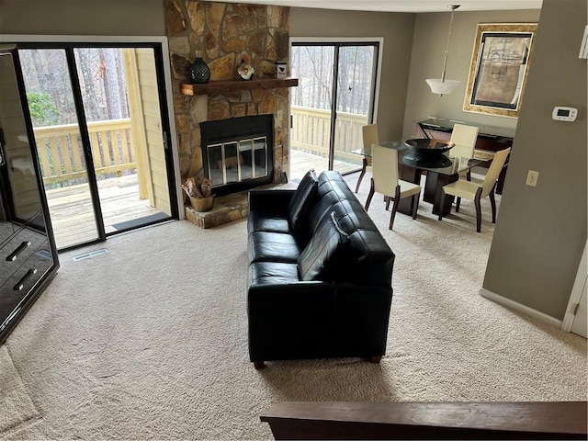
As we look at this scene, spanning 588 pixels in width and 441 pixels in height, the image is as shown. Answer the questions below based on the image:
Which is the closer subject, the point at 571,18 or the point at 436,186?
the point at 571,18

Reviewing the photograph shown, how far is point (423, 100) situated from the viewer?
6.84 m

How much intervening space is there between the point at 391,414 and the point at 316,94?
631 centimetres

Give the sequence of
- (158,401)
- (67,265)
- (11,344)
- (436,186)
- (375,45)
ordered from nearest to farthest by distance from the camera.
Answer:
1. (158,401)
2. (11,344)
3. (67,265)
4. (436,186)
5. (375,45)

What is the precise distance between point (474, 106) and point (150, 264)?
507cm

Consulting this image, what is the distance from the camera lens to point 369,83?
657cm

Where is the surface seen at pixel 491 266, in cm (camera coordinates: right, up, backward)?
(164, -38, -349)

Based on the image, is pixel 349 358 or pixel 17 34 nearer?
pixel 349 358

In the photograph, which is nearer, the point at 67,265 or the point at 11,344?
the point at 11,344

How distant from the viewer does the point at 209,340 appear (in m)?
3.03

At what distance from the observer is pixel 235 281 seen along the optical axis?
3.78 metres

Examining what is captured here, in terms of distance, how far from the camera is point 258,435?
7.56 ft

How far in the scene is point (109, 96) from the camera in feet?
17.6

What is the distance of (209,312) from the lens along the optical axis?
333cm

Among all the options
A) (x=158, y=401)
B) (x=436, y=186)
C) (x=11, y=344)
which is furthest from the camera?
(x=436, y=186)

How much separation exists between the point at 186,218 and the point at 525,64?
15.9 feet

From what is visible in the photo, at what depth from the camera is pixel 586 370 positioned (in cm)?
280

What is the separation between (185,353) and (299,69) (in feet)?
14.6

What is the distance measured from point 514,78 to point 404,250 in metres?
3.22

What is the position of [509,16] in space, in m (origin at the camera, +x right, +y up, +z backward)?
(2.87, 2.72, -5.61)

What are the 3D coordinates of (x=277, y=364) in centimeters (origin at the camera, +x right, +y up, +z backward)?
(-11, -96, -282)

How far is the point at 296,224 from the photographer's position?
372 cm

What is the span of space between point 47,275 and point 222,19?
3159 millimetres
